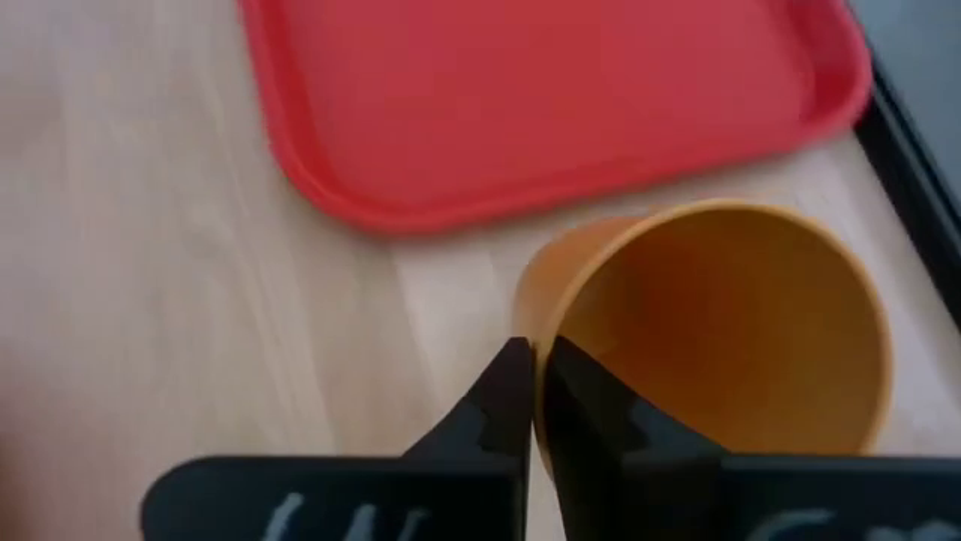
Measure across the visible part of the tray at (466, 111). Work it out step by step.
Actual size ≈ 32.2 cm
Edges: (266, 117), (855, 117)
Size in pixels = 855 - 266 = 589 px
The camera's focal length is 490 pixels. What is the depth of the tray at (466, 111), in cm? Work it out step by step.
Depth = focal length · actual size / size in pixels = 490 · 32.2 / 589 = 26.8 cm
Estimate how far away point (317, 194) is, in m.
0.220
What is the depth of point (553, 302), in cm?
9.8
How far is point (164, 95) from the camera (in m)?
0.246
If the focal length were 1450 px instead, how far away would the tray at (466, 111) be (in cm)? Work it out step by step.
Depth = focal length · actual size / size in pixels = 1450 · 32.2 / 589 = 79.3 cm
